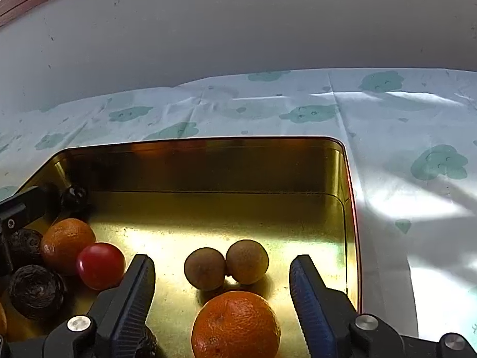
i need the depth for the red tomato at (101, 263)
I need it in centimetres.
approx. 17.6 centimetres
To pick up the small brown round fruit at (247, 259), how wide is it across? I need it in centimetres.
approx. 2.3 centimetres
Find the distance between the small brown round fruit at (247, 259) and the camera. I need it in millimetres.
approx. 165 millimetres
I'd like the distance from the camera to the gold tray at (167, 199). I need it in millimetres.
approx. 250 millimetres
